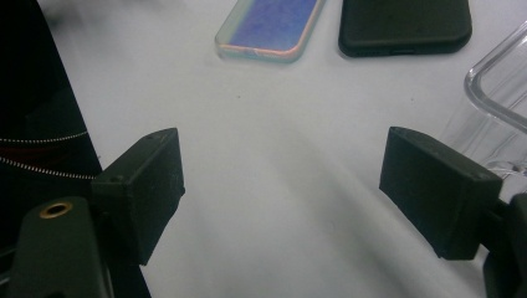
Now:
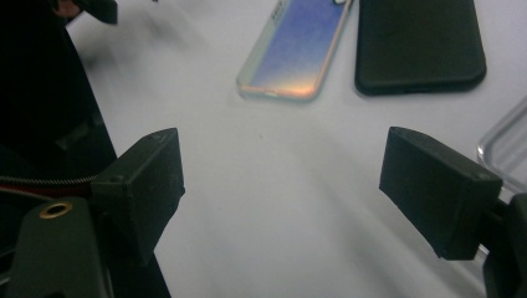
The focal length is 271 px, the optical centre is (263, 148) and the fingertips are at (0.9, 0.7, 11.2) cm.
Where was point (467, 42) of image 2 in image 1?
[454, 3]
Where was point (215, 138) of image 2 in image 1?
[191, 99]
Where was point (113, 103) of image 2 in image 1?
[79, 65]
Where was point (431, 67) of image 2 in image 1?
[417, 28]
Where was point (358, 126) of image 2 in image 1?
[341, 86]
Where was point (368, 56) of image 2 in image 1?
[353, 15]
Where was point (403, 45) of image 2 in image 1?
[389, 5]
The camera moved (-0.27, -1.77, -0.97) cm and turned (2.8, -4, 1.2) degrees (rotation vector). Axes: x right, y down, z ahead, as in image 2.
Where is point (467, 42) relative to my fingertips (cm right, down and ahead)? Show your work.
Same point in image 1: (454, 3)
Lens distortion: small
With the camera's turn undone = (454, 3) rotated by (-2.8, 4, -1.2) degrees = (475, 8)
Parallax in y = 8 − 42 = -34 px
Pixels from centre = 8 − 148 = -140 px
Depth = (focal length × move down − pixels from centre × move ahead) / parallax = (271 × (-1.77) − (-140) × (-0.97)) / (-34) = (-479.67 − 135.8) / (-34) = -615.47 / (-34) = 18.1 cm
Right of the camera ≈ 13.8 cm
Down from the camera ≈ -7.2 cm
From the fingertips = (right, down, depth) − fingertips = (13.8, -7.2, 18.1) − (0.9, 0.7, 11.2) = (12.9, -7.9, 6.9) cm
Between the fingers? no
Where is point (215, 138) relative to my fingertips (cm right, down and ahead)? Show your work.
Same point in image 1: (191, 99)
Lens distortion: small
With the camera's turn undone = (191, 99) rotated by (-2.8, 4, -1.2) degrees = (211, 115)
Parallax in y = 115 − 138 = -23 px
Pixels from centre = 115 − 148 = -33 px
Depth = (focal length × move down − pixels from centre × move ahead) / parallax = (271 × (-1.77) − (-33) × (-0.97)) / (-23) = (-479.67 − 32.01) / (-23) = -511.68 / (-23) = 22.2 cm
Right of the camera = (x − centre x) × depth / focal length = (215 − 263) × 22.2 / 271 = -3.9 cm
Down from the camera = (y − centre y) × depth / focal length = (138 − 148) × 22.2 / 271 = -0.8 cm
From the fingertips = (right, down, depth) − fingertips = (-3.9, -0.8, 22.2) − (0.9, 0.7, 11.2) = (-4.8, -1.5, 11.0) cm
Between the fingers? no
